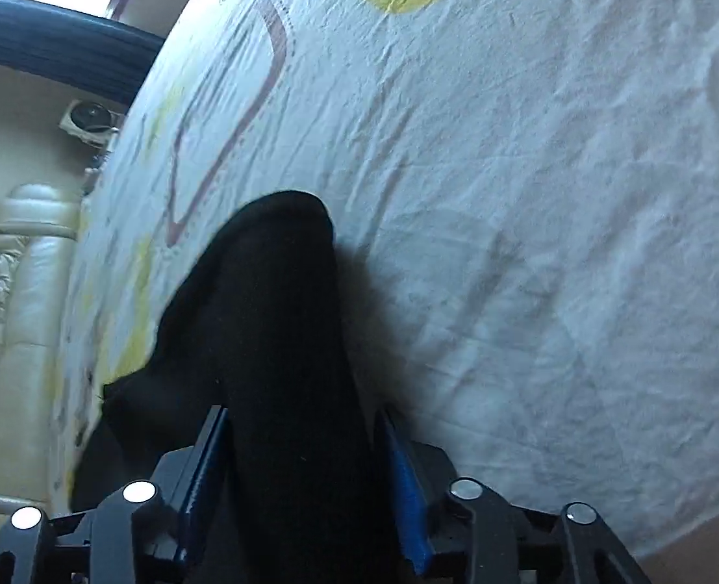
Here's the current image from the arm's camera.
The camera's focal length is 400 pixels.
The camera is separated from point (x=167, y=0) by 79.0 inches.
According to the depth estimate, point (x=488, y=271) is 3.9 inches from the camera.
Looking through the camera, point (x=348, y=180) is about 5.9 inches away.
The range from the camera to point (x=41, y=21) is 61.0 inches.
